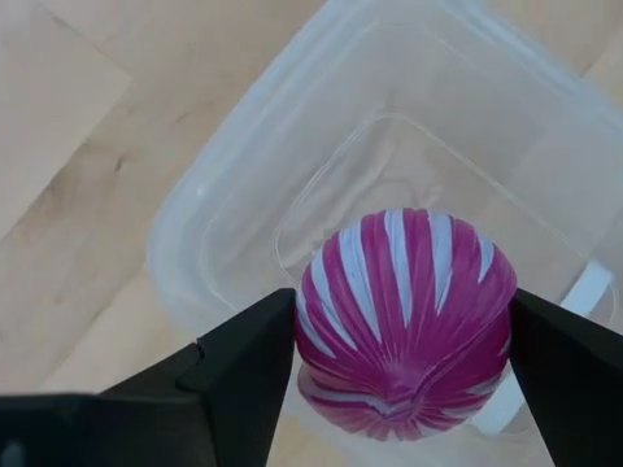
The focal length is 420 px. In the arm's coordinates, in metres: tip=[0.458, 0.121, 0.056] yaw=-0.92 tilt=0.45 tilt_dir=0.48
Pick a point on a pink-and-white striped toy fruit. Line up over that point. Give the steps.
Pink-and-white striped toy fruit: at (406, 291)
Spot straight below the gripper: (404, 310)
Error right in the image: about -0.003 m
Error up in the image: about 0.006 m
Image right, in the arm's axes = (cos(yaw), sin(yaw)) = (cos(-0.92), sin(-0.92)) = (0.606, -0.796)
Image up, in the arm's axes = (-sin(yaw), cos(yaw)) = (0.796, 0.606)
Move = error right * image right + error up * image up = -0.003 * (0.606, -0.796) + 0.006 * (0.796, 0.606) = (0.003, 0.006) m
Target = tip + move = (0.458, 0.121) + (0.003, 0.006) = (0.461, 0.127) m
Length of the move = sqrt(0.003^2 + 0.006^2) = 0.007 m
Lined up to begin with (within 0.02 m)? 0.007 < 0.02, so yes
